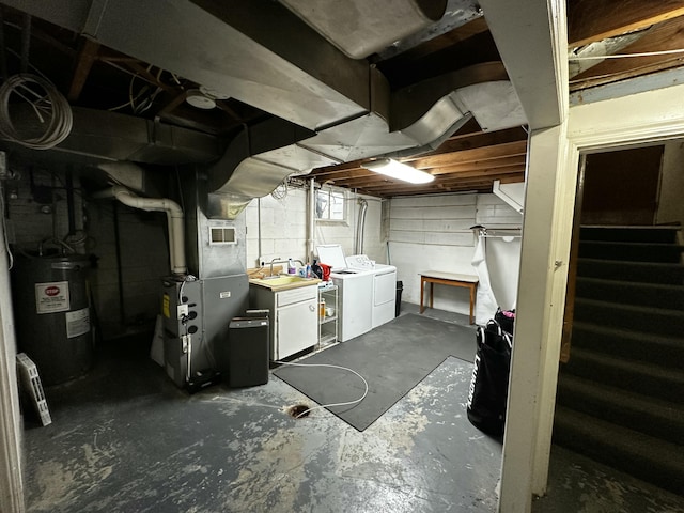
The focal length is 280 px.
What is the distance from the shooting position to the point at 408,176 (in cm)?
318

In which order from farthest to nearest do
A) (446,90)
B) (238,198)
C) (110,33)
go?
1. (238,198)
2. (446,90)
3. (110,33)

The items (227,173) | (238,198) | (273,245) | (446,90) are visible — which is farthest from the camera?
(273,245)

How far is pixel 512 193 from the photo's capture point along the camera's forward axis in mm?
3896

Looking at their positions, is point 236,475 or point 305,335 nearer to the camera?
point 236,475

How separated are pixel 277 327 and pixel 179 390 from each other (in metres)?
1.02

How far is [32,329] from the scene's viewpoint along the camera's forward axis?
8.00 ft

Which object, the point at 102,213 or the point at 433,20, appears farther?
the point at 102,213

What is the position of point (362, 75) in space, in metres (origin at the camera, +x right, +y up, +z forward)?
(0.09, 0.82, 1.26)

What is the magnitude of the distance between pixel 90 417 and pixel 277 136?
2.57m

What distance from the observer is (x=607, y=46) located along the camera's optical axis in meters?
1.18

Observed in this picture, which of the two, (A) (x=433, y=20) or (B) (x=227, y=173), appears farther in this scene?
(B) (x=227, y=173)

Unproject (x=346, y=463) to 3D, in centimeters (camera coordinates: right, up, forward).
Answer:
(3, -134, 181)

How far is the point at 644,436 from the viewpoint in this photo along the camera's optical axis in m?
1.84

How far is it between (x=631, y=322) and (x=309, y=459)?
267 cm

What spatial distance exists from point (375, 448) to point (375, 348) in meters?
1.63

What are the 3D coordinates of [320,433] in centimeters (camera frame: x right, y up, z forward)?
(-16, -131, 207)

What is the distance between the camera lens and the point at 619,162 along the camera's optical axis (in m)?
3.51

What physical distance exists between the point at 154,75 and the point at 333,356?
2966 mm

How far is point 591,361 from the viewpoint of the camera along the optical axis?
2152 mm

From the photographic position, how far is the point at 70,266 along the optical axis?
2520 mm

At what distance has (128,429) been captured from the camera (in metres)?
2.07

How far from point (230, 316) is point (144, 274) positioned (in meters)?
1.63
